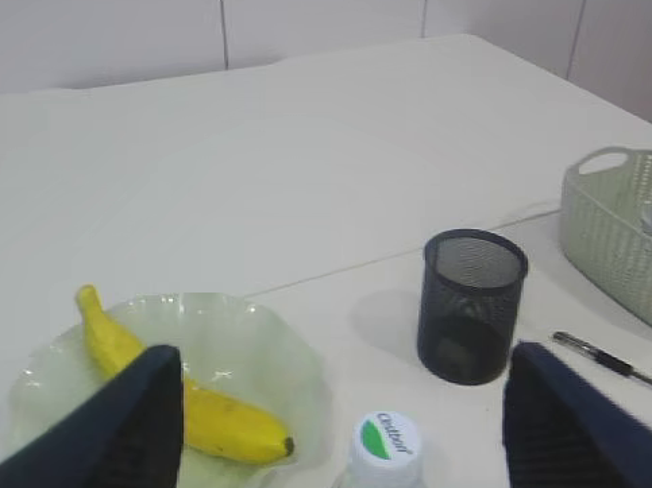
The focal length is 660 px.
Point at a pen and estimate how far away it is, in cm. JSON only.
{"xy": [608, 360], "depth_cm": 57.9}
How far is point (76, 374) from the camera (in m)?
0.509
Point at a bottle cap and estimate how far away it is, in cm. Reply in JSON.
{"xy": [386, 444], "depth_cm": 29.1}
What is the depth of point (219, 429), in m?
0.464
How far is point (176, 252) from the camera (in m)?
0.708
